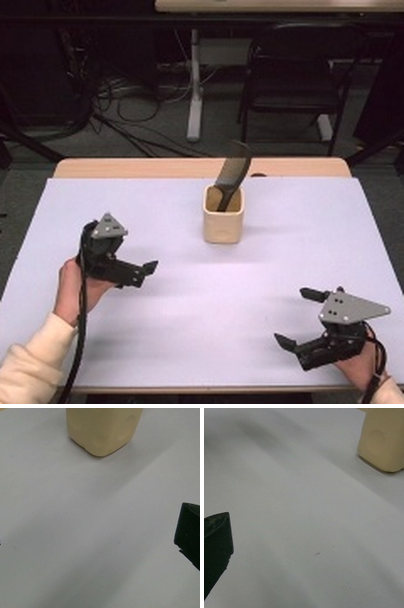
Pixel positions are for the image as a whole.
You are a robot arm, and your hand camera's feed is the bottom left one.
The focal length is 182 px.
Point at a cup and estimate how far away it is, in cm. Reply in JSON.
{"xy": [103, 429], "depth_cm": 21.4}
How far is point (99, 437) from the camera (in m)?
0.226
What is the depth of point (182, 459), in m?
0.263
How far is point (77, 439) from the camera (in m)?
0.261
